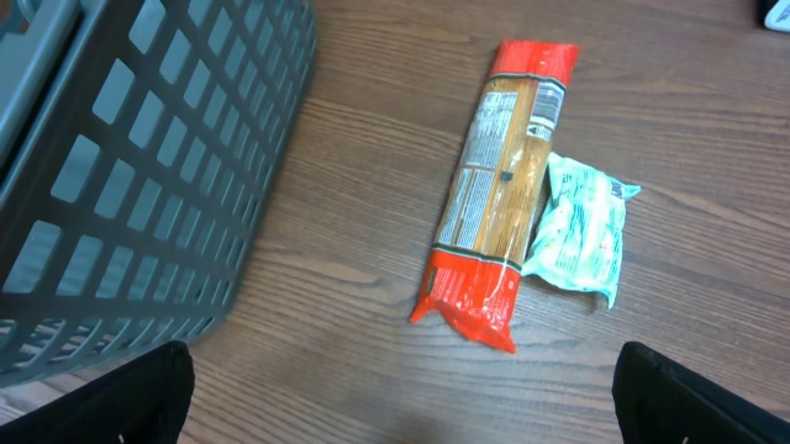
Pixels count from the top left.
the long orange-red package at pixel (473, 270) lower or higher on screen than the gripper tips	higher
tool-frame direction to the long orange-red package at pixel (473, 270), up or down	down
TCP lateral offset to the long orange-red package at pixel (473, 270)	right: 6 cm
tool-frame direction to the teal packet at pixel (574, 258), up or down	down
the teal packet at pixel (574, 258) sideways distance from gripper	right: 15 cm
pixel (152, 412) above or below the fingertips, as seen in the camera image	below
